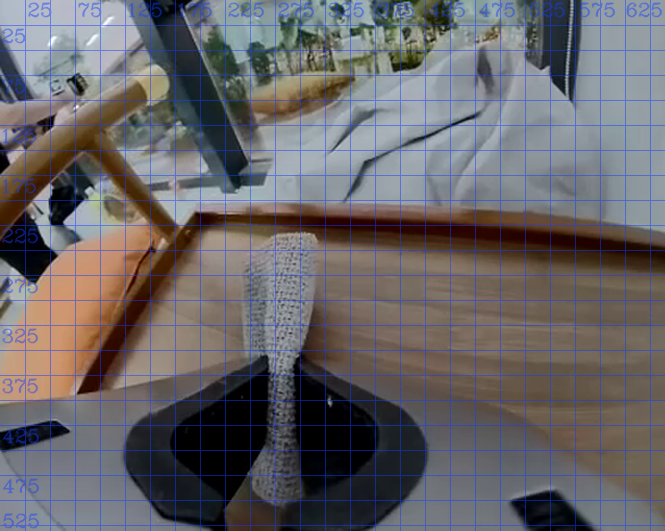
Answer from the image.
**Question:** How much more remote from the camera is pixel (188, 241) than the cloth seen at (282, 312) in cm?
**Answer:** Close to 7.7 centimetres.

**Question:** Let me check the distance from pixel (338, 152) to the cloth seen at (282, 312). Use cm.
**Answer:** Just about 42.5 centimetres.

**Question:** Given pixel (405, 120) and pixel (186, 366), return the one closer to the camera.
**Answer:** It looks like pixel (186, 366) is nearer.

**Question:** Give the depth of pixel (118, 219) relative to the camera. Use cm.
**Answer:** About 77.3 centimetres.

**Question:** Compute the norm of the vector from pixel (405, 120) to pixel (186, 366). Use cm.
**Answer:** roughly 46.3 centimetres

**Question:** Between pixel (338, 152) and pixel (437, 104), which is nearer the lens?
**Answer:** Closer: pixel (437, 104)

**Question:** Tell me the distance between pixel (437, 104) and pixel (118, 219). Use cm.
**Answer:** About 120.8 centimetres apart.

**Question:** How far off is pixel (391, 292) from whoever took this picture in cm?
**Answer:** Close to 12.8 centimetres.

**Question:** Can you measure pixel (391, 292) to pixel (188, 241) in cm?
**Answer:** Straight line: 16.7 centimetres.

